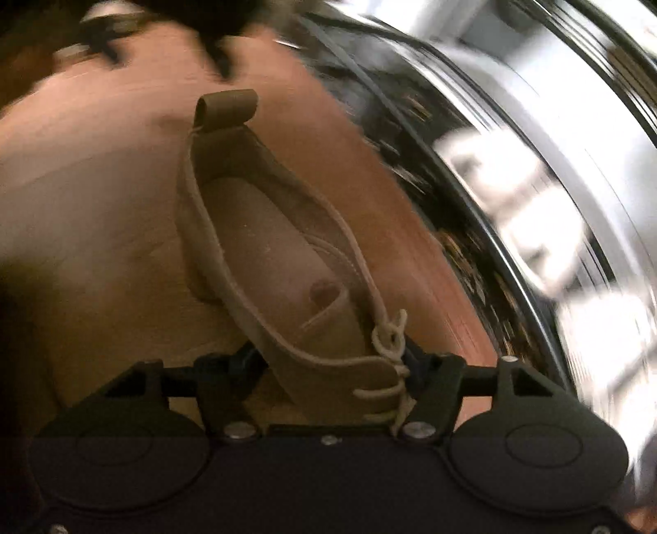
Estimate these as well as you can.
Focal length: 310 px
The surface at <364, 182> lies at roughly 0.28 m from the camera.
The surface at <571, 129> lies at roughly 0.95 m from the camera.
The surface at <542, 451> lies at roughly 0.04 m from the camera.
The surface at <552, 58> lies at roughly 0.86 m from the camera.
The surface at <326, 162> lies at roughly 0.28 m from the camera.
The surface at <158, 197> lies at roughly 0.21 m from the camera.
